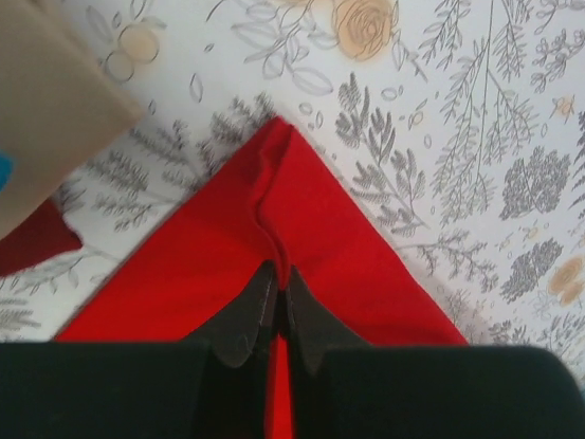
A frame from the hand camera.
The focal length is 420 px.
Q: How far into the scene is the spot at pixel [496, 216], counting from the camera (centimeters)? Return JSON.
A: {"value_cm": 27.4}
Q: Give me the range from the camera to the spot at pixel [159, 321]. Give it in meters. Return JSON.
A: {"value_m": 0.191}
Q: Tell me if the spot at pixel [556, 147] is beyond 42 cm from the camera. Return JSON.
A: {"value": false}
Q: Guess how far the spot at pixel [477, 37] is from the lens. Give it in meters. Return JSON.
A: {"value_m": 0.193}
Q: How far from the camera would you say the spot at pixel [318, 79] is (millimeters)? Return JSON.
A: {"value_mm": 170}
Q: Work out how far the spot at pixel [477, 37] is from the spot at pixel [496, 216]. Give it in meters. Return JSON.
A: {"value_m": 0.125}
